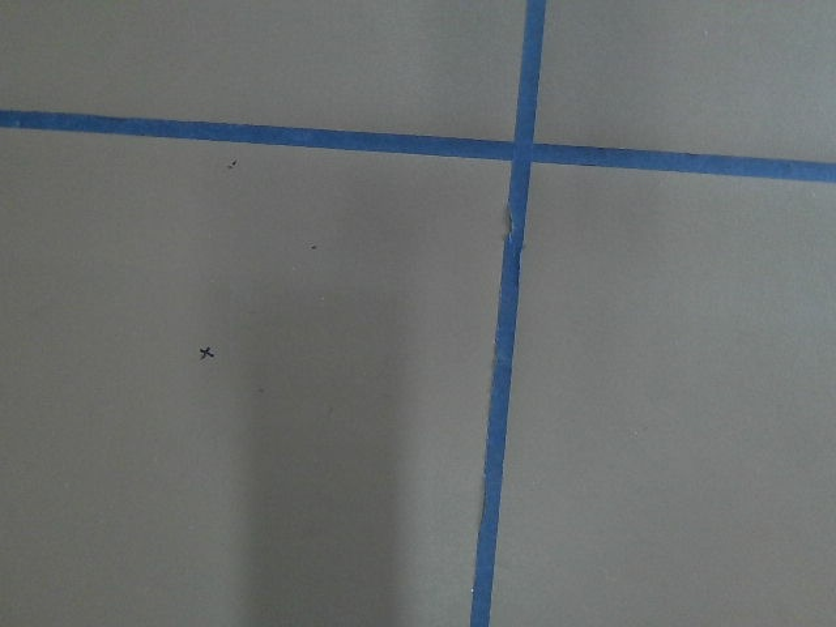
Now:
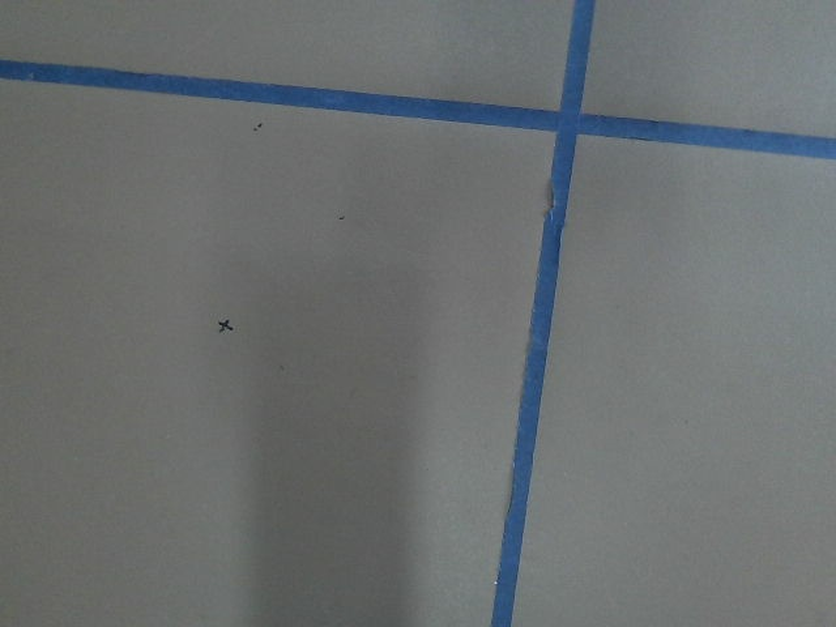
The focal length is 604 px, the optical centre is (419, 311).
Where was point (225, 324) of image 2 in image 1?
[206, 351]
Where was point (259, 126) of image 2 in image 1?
[233, 164]
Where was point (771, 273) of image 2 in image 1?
[717, 286]
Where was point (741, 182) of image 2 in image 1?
[685, 202]
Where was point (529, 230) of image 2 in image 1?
[490, 253]
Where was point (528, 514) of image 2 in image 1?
[500, 522]
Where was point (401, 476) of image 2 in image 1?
[378, 490]
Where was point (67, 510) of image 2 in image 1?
[58, 536]
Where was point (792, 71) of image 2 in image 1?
[727, 97]
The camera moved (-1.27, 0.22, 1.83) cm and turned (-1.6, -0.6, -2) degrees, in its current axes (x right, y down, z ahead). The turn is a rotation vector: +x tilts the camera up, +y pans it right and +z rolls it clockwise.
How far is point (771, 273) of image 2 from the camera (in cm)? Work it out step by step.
In image 1: (717, 286)
Lens distortion: small
Without the rotation = (717, 286) rotated by (1.6, 0.6, 2) degrees = (726, 280)
Parallax in x = 726 - 771 = -45 px
Pixels from centre = 726 - 419 = 307 px
Depth = (focal length * move right - pixels from centre * move ahead) / parallax = (604 * (-1.27) - 307 * 1.83) / (-45) = (-767.08 - 561.81) / (-45) = -1328.89 / (-45) = 29.5 cm
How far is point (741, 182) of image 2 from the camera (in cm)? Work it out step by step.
In image 1: (685, 202)
Lens distortion: small
Without the rotation = (685, 202) rotated by (1.6, 0.6, 2) degrees = (698, 194)
Parallax in x = 698 - 741 = -43 px
Pixels from centre = 698 - 419 = 279 px
Depth = (focal length * move right - pixels from centre * move ahead) / parallax = (604 * (-1.27) - 279 * 1.83) / (-43) = (-767.08 - 510.57) / (-43) = -1277.65 / (-43) = 29.7 cm
